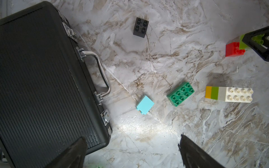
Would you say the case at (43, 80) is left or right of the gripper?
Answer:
left
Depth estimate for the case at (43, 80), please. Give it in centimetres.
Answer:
~19 cm
